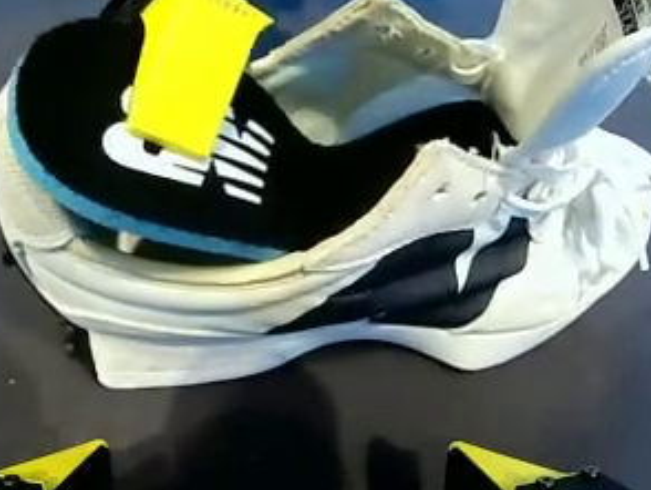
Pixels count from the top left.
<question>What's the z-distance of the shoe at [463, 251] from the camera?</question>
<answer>0.139 m.</answer>
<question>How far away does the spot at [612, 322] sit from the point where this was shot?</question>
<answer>0.224 m.</answer>
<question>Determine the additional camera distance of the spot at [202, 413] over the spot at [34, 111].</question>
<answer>0.099 m.</answer>
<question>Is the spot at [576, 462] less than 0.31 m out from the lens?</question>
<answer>Yes.</answer>
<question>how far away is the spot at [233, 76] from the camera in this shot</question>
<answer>0.098 m.</answer>
